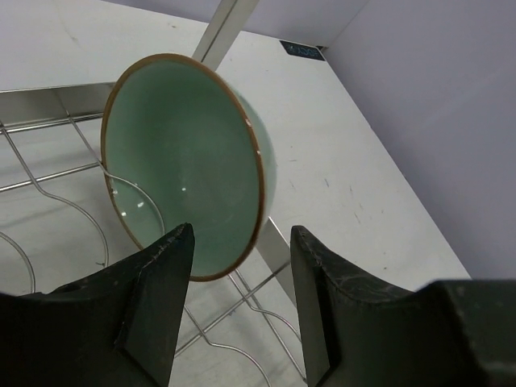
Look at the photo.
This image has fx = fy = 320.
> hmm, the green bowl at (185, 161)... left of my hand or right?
Left
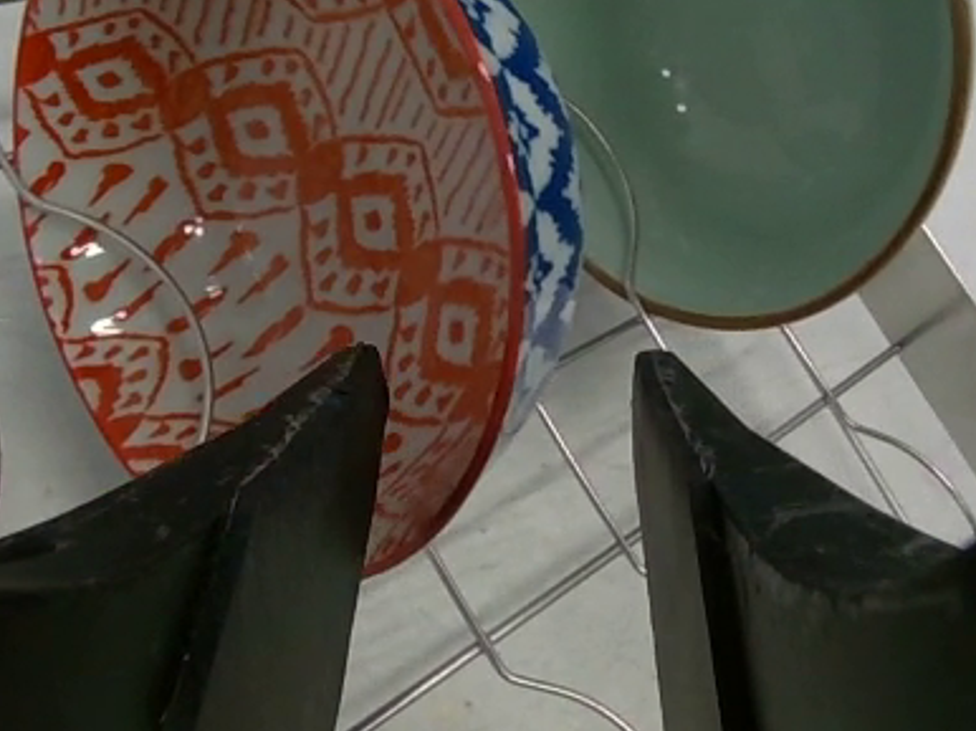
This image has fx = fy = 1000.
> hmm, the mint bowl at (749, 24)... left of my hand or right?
Right
